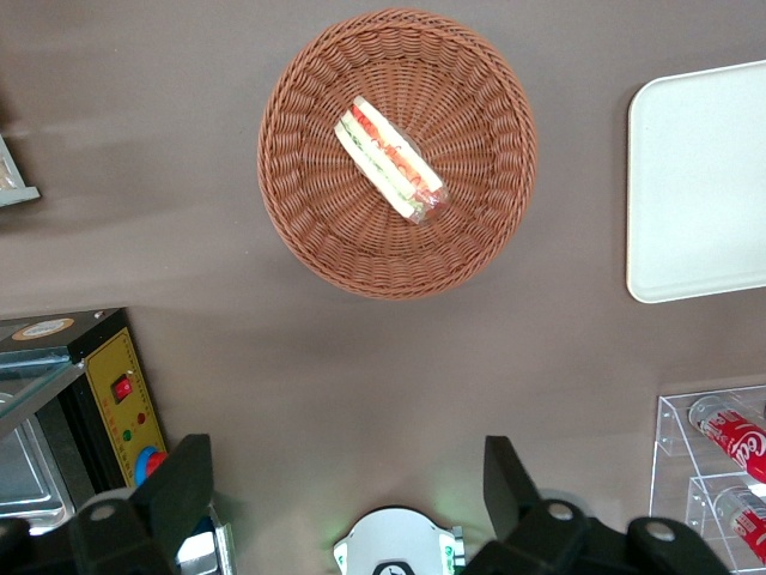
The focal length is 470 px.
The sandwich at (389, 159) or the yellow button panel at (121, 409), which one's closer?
the sandwich
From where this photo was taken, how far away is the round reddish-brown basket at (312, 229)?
53.8 cm
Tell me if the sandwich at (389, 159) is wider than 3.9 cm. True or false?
true
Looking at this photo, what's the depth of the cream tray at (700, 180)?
54.7 cm
